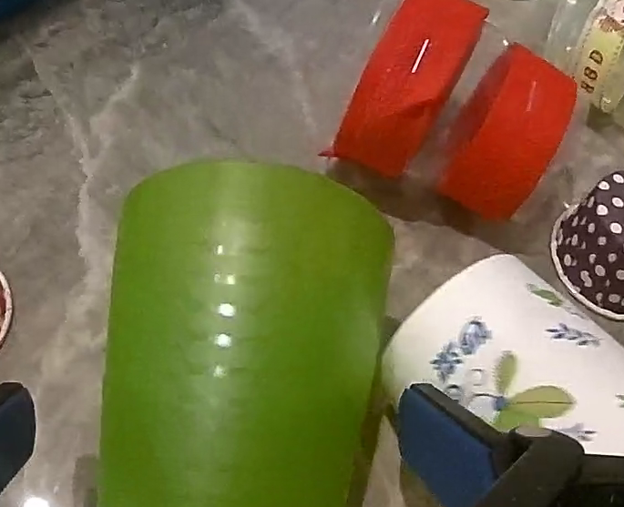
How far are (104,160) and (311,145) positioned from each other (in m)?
0.079

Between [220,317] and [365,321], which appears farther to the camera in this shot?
[365,321]

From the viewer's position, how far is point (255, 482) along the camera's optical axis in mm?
135

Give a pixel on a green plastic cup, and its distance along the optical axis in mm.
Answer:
[246,357], 141 mm

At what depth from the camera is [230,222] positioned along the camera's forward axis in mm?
149

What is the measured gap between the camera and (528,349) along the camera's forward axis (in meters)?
0.150

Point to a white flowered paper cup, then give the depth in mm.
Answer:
[524, 375], 146 mm

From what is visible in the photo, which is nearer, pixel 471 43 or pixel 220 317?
pixel 220 317

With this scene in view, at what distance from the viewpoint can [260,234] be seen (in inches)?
5.87

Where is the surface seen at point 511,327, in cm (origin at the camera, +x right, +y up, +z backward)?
(4.7, -1.7, -15.5)

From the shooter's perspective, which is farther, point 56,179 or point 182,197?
point 56,179

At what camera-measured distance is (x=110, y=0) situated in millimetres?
304

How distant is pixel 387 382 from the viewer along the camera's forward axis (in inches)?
6.75

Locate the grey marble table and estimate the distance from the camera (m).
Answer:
[168,65], 0.279 m

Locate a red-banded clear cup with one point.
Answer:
(460,111)

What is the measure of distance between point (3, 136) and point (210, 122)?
0.280 ft

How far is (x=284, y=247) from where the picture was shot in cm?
15.0

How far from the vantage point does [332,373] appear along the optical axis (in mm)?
151

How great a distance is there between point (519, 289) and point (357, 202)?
0.152 ft

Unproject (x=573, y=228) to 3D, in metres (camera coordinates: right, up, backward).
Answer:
(0.092, 0.008, -0.226)

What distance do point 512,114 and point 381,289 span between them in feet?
0.244
